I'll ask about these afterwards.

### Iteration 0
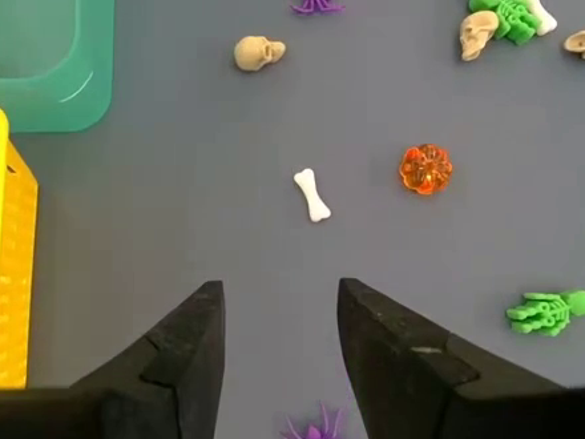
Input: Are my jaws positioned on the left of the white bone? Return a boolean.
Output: true
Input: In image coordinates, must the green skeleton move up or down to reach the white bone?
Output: up

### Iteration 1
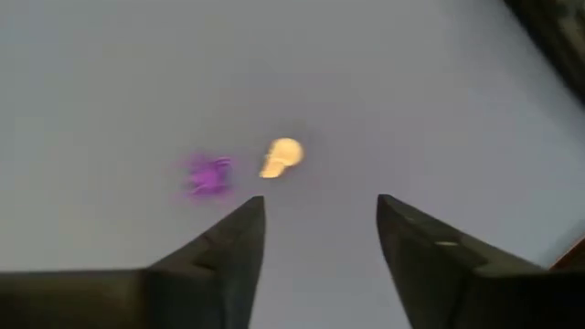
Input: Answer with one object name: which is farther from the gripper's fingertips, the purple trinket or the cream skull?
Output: purple trinket
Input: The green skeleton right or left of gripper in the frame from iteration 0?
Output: right
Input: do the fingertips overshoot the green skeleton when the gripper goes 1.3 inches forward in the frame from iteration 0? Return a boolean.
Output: false
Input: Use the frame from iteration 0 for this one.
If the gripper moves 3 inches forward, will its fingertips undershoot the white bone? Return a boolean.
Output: true
